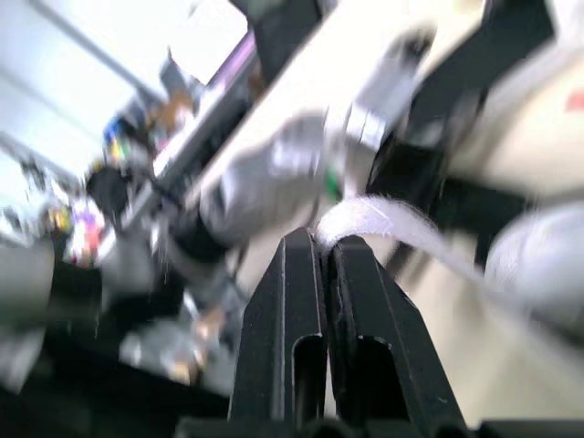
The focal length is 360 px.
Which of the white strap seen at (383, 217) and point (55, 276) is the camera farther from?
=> Point (55, 276) is the more distant one.
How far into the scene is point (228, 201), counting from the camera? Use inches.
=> Somewhere near 10.3 in.
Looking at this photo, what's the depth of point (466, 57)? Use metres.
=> Its depth is about 0.271 m.
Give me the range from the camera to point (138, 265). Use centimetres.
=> Approximately 29.8 cm.
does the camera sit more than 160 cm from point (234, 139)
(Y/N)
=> N
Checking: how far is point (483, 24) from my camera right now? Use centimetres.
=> That's 27.7 cm.
